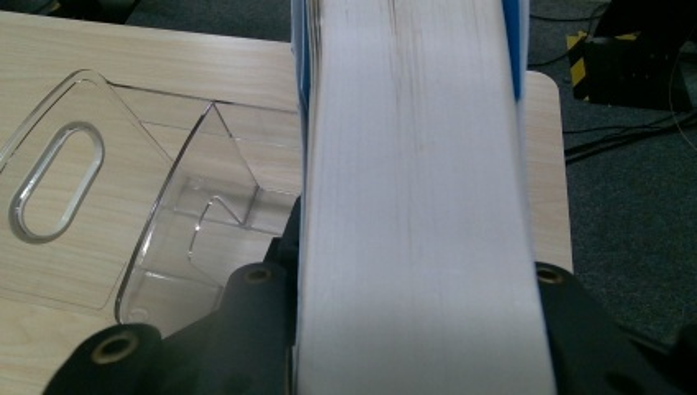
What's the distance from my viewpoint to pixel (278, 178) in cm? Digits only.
34.6
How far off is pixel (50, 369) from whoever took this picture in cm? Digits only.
28.0
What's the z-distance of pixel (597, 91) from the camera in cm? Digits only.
125.4
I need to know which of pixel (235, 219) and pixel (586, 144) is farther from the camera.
pixel (586, 144)
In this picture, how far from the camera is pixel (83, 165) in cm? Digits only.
36.0
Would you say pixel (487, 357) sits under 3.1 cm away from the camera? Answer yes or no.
No
